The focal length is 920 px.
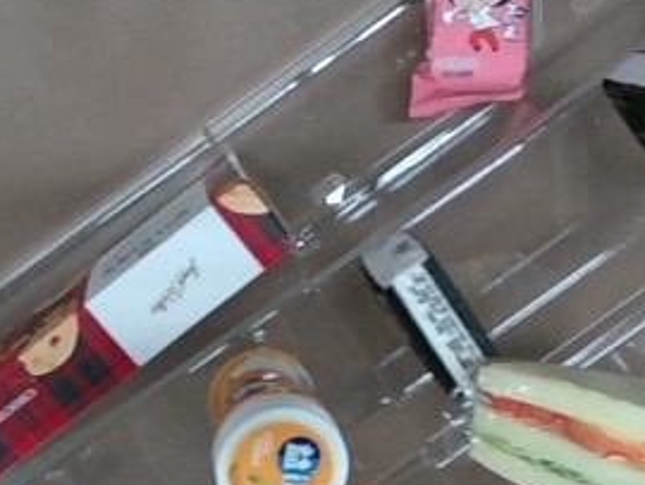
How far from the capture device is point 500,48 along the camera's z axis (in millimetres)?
462

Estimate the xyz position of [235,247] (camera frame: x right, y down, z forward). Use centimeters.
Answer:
(-4.0, 0.2, 41.4)

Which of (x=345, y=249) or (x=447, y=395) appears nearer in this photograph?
(x=447, y=395)

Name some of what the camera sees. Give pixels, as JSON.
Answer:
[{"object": "clear acrylic shelf", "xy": [603, 275]}]

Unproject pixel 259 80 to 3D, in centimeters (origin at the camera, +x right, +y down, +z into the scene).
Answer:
(-3.6, -9.0, 51.2)

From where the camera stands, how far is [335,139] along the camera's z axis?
52.3 cm

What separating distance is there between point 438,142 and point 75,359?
0.240 meters

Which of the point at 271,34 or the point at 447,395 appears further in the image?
the point at 271,34

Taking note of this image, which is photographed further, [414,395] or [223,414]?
[414,395]

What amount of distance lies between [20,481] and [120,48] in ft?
0.795

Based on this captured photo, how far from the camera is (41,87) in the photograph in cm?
49.5

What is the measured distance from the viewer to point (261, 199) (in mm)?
415

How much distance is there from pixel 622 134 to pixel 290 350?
22.9 centimetres

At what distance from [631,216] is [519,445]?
22.1cm

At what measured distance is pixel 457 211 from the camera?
541 millimetres

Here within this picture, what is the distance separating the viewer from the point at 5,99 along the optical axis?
0.493m

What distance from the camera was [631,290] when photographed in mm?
566

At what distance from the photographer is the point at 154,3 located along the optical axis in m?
0.496
